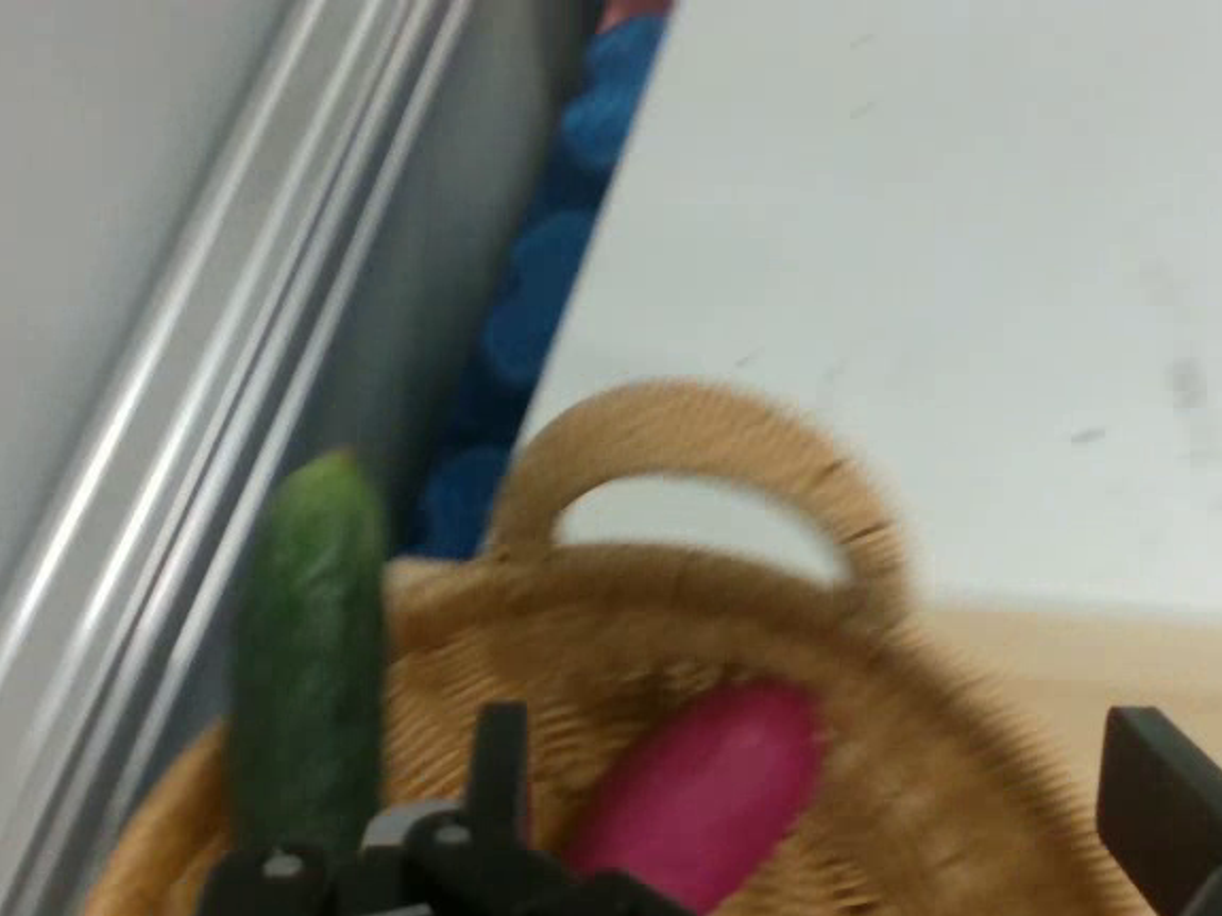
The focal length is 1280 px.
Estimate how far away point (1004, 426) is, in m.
0.428
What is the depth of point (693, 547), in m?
0.328
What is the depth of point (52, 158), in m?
0.523
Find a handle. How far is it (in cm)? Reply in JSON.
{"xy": [706, 434], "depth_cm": 29.4}
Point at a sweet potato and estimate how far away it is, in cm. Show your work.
Pixel: (706, 791)
Edge pixels: (649, 738), (769, 858)
Span in pixels = √((769 − 649)² + (858 − 738)²) = 170 px
Actual span ≈ 4.3 cm
Distance = focal length × actual span / span in pixels = 1280 × 4.3 / 170 = 32.4 cm
